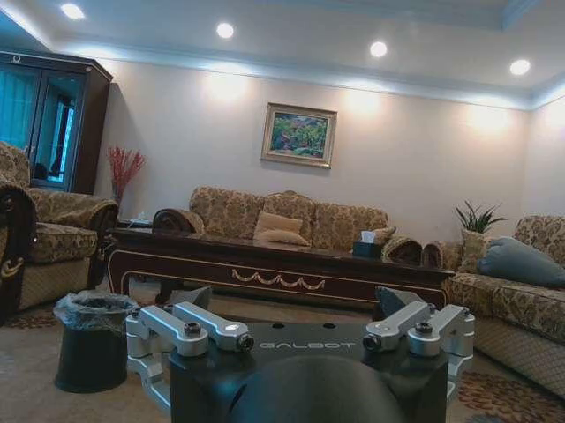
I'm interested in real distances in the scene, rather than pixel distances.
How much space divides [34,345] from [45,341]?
6.7 centimetres

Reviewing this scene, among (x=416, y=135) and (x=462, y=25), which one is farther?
(x=416, y=135)

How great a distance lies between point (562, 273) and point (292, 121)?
2.843 m

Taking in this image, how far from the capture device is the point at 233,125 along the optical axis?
13.053ft

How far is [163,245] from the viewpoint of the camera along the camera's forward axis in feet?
5.588

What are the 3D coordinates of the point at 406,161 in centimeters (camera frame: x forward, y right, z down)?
(396.0, 146.9, -59.5)

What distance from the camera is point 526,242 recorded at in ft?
8.440

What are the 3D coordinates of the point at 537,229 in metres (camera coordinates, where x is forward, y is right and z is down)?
(2.545, 1.924, 0.121)

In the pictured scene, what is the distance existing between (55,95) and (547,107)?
5293 millimetres

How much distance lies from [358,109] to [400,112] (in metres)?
0.484

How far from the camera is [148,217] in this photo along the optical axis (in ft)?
12.709

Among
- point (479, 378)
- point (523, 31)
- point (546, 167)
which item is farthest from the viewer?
point (546, 167)

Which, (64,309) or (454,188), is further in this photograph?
(454,188)

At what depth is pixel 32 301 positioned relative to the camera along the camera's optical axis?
182.3 cm

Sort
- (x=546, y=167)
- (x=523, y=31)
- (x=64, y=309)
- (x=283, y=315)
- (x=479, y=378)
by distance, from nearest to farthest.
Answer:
(x=64, y=309)
(x=479, y=378)
(x=283, y=315)
(x=523, y=31)
(x=546, y=167)

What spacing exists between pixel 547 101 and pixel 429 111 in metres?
1.233

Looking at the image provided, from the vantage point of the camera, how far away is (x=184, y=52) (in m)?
4.007

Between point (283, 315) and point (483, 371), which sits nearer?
point (483, 371)

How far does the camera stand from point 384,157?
396.2 centimetres

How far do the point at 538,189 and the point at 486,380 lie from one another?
291.6cm

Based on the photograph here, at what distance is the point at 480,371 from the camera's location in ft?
5.893

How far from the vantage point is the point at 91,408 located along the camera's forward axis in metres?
1.049

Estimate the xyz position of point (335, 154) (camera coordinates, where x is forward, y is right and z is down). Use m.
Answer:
(3.963, 0.647, -0.675)
